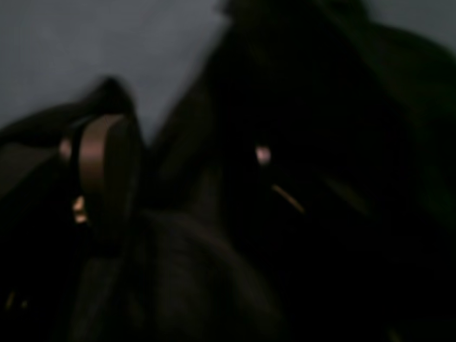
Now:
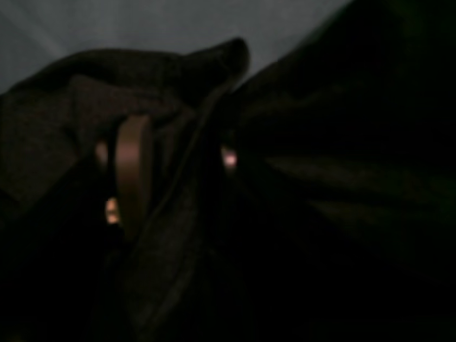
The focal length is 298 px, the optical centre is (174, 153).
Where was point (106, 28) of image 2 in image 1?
[13, 101]
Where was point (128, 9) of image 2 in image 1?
[25, 82]
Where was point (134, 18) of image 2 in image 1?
[30, 88]
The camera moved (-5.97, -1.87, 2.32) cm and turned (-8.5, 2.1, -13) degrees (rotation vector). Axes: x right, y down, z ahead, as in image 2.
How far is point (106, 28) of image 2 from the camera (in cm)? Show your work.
Same point in image 1: (13, 101)
Lens distortion: small
Without the rotation = (13, 101) rotated by (8.5, -2.1, 13) degrees = (13, 13)
Shift in x = 13 − 106 = -93 px
Pixels from centre = 13 − 174 = -161 px
Depth = (focal length × move right − pixels from centre × move ahead) / shift = (298 × (-5.97) − (-161) × 2.32) / (-93) = (-1779.06 − (-373.52)) / (-93) = -1405.54 / (-93) = 15.1 cm
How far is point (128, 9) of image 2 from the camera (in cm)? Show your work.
Same point in image 1: (25, 82)
Lens distortion: small
Without the rotation = (25, 82) rotated by (8.5, -2.1, 13) degrees = (29, -5)
Shift in x = 29 − 128 = -99 px
Pixels from centre = 29 − 174 = -145 px
Depth = (focal length × move right − pixels from centre × move ahead) / shift = (298 × (-5.97) − (-145) × 2.32) / (-99) = (-1779.06 − (-336.4)) / (-99) = -1442.66 / (-99) = 14.6 cm
